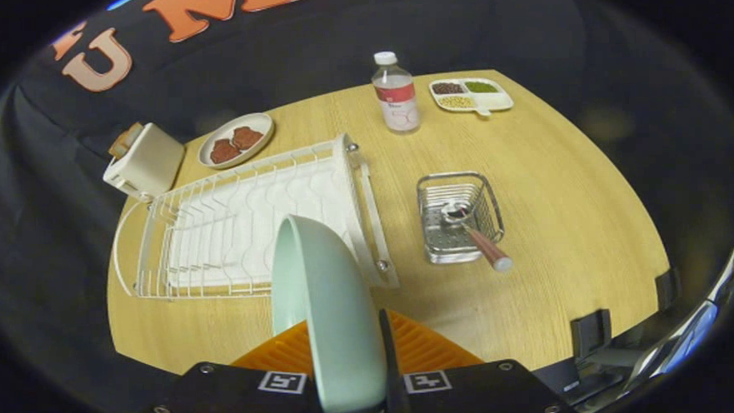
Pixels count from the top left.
the divided snack tray located at column 471, row 95 depth from viewpoint: 45.0cm.
the white toaster located at column 144, row 159 depth from viewpoint: 42.4cm.
the spot at pixel column 454, row 389 depth from viewpoint: 6.4cm.
the spot at pixel column 269, row 161 depth from viewpoint: 42.9cm.
the spot at pixel column 534, row 348 depth from viewpoint: 23.6cm.
the spot at pixel column 136, row 266 depth from viewpoint: 40.9cm.
the spot at pixel column 265, row 67 z distance from camera: 52.9cm.
